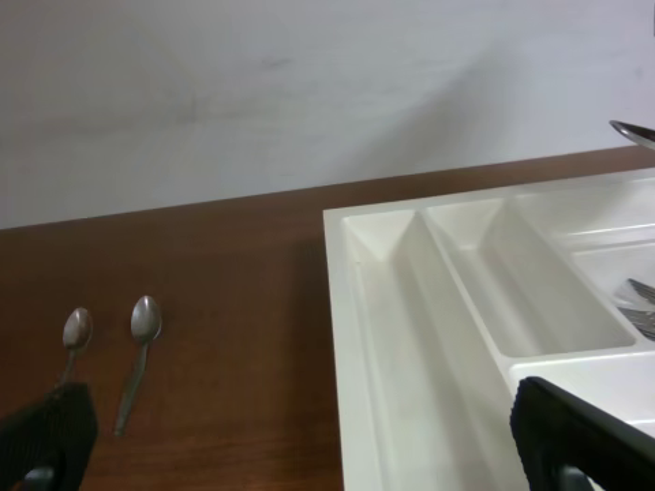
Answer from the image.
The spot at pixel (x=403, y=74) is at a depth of 0.564 m.
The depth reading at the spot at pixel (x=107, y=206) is 0.630 m.
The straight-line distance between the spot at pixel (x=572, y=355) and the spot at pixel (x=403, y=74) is 0.419 m.
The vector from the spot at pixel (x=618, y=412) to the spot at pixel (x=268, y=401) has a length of 0.217 m.
